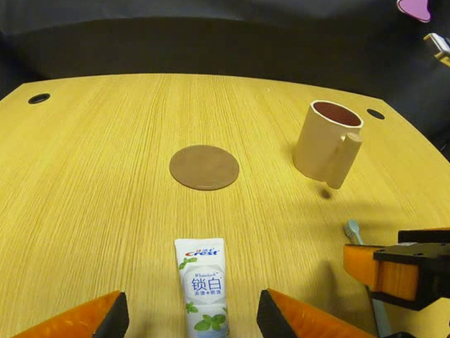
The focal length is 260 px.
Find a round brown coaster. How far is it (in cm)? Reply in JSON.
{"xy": [203, 166], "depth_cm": 34.5}
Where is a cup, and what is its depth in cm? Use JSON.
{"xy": [328, 139], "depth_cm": 29.7}
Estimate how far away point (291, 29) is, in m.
0.503
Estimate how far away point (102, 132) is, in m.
0.391
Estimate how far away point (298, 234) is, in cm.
27.6
